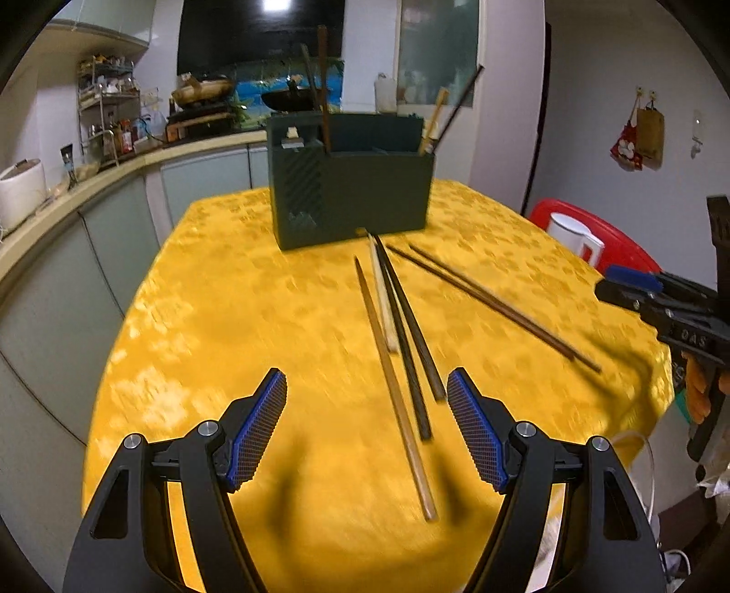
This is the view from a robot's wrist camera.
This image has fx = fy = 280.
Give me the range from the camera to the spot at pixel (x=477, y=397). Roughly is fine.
The camera is 0.09 metres from the spot at pixel (x=477, y=397).
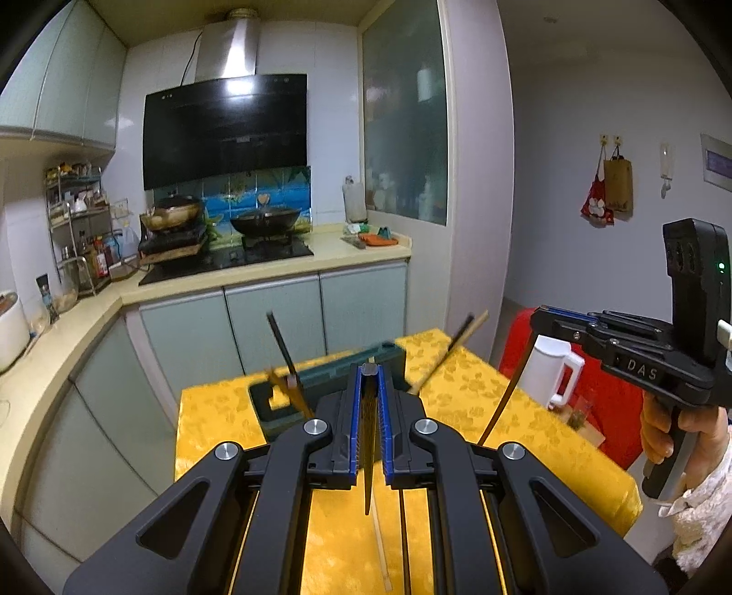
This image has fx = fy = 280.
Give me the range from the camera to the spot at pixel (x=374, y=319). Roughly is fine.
The camera is 1.24 metres from the spot at pixel (x=374, y=319).
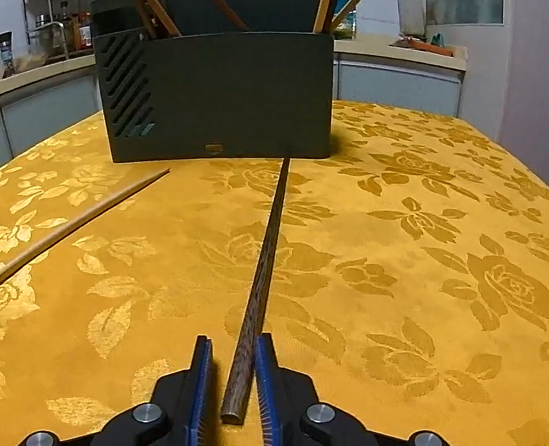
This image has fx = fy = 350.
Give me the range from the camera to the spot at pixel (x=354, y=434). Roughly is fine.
The camera is 0.07 metres from the spot at pixel (x=354, y=434).
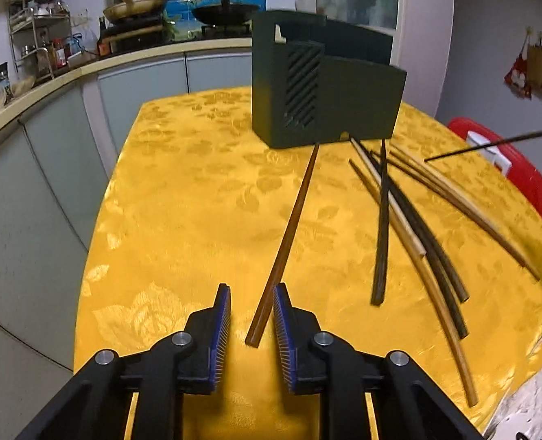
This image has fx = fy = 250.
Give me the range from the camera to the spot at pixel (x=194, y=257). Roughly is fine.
The camera is 0.17 metres from the spot at pixel (x=194, y=257).
